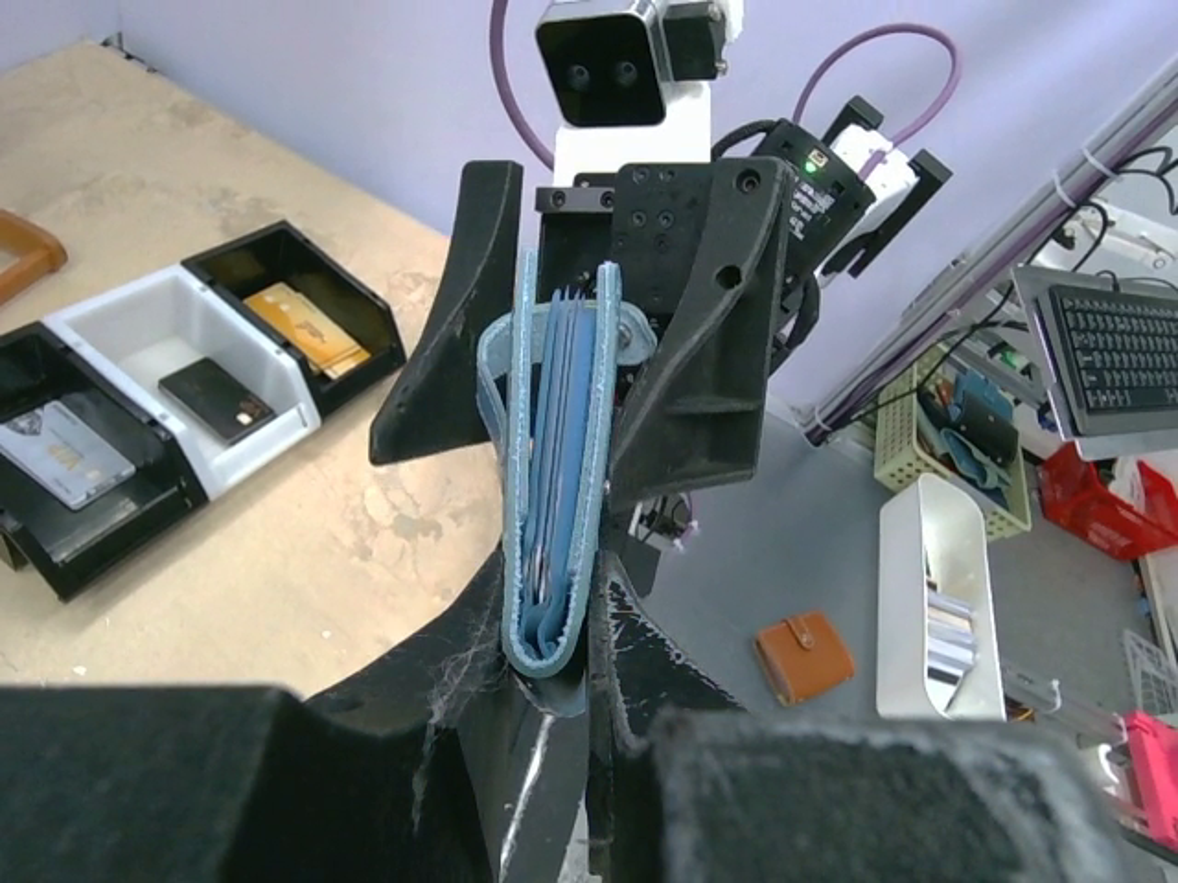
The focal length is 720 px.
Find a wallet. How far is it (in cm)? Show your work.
Pixel: (803, 653)
Opposite edges: (786, 618), (822, 693)
Apparent size = sqrt((822 - 786)**2 + (693 - 618)**2) = 83 px
True size ~ 8.2 cm
Depth = focal length * true size / apparent size = 720 * 8.2 / 83 = 71.1 cm
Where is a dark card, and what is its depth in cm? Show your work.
Pixel: (203, 387)
Opposite edges: (200, 419), (234, 377)
Apparent size = sqrt((234 - 200)**2 + (419 - 377)**2) = 54 px
True size ~ 5.1 cm
Depth = focal length * true size / apparent size = 720 * 5.1 / 54 = 68.0 cm
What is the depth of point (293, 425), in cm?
63.5
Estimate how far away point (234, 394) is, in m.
0.656
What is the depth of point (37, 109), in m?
0.759
